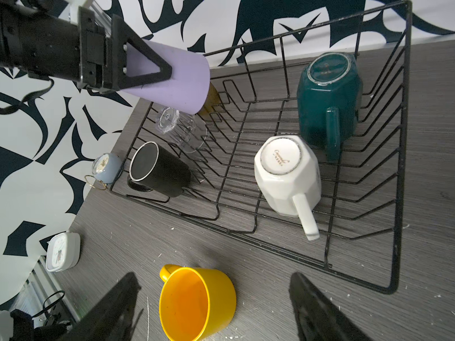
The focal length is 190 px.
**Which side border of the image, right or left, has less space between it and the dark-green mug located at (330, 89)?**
Right.

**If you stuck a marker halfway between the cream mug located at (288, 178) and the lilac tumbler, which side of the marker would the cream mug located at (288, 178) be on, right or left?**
Right.

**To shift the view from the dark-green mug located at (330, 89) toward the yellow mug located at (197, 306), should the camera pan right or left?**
Left.

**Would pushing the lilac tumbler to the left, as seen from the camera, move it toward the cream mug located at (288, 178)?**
No.

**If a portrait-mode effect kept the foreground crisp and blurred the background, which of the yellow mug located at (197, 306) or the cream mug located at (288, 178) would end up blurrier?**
The yellow mug.

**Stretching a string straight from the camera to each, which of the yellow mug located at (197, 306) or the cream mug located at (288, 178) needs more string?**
The yellow mug.

